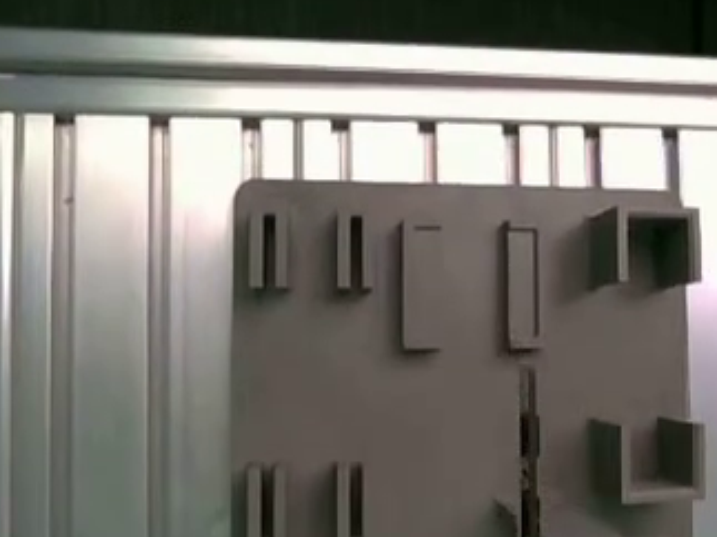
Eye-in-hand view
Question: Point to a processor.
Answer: This image doesn't seem to have a processor in it.

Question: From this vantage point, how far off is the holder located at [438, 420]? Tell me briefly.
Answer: It's 388 millimetres away.

